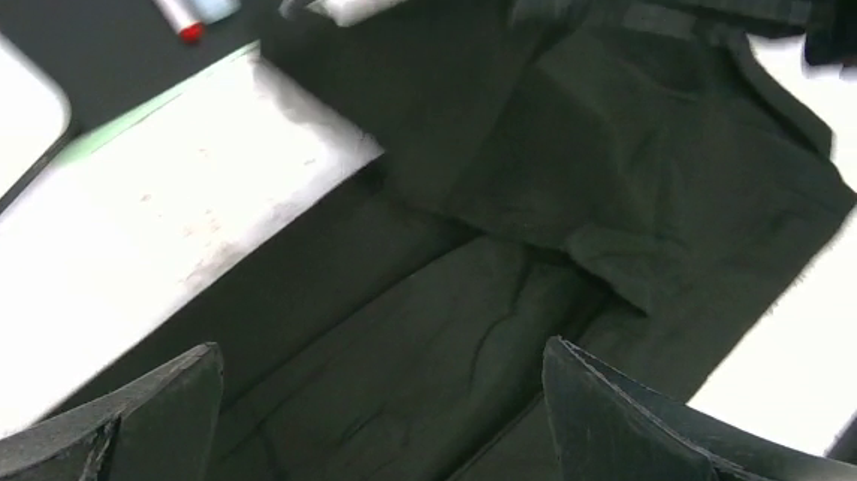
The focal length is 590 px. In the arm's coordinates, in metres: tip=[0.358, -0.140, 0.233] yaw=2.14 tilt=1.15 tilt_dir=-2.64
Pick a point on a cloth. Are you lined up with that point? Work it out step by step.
Cloth: pixel (615, 191)
Going straight down, the gripper lands at: (333, 407)
Offset right in the picture ≈ 0.195 m
Offset up in the picture ≈ 0.148 m
Picture right, in the arm's axes = (cos(yaw), sin(yaw)) = (cos(2.14), sin(2.14)) = (-0.539, 0.842)
Picture up, in the arm's axes = (-sin(yaw), cos(yaw)) = (-0.842, -0.539)
Move = offset right * picture right + offset up * picture up = 0.195 * (-0.539, 0.842) + 0.148 * (-0.842, -0.539) = (-0.230, 0.084) m
New position = tip + move = (0.358, -0.140) + (-0.230, 0.084) = (0.128, -0.056) m
Distance to move = sqrt((-0.230)^2 + 0.084^2) = 0.245 m
Lined up (within 0.02 m)? 0.245 >= 0.02, so no
